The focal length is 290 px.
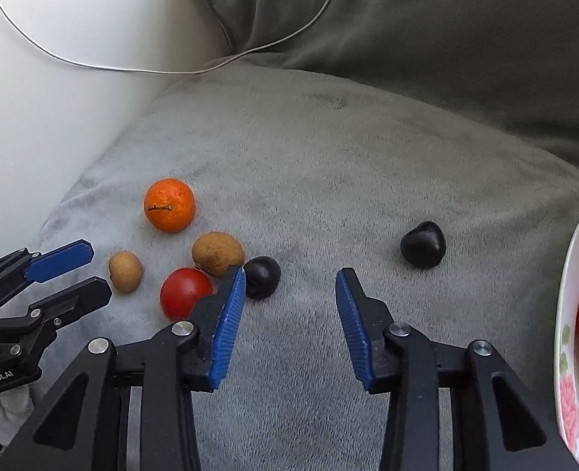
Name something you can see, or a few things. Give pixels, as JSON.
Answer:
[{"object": "floral plate", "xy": [574, 280]}]

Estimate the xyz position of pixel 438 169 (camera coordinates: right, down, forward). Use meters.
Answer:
(0.098, -0.041, 0.166)

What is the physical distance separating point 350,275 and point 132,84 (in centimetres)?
32.9

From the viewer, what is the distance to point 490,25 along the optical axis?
127mm

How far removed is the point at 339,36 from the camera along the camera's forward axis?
0.735ft

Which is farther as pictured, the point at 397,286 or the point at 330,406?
the point at 397,286

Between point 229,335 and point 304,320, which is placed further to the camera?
point 304,320

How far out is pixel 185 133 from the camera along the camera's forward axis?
250 mm

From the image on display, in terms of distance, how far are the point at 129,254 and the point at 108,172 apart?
0.136 m

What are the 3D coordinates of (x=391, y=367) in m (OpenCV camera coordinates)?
(0.028, 0.037, 0.070)

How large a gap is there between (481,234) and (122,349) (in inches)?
6.94

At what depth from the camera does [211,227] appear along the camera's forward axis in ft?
0.619

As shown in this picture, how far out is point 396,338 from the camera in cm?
7.6

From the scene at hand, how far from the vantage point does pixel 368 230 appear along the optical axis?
16.0 cm

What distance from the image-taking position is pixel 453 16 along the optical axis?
0.141m

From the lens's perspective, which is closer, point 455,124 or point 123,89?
point 455,124

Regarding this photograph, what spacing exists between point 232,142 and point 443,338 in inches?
8.07

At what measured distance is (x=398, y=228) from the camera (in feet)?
0.512
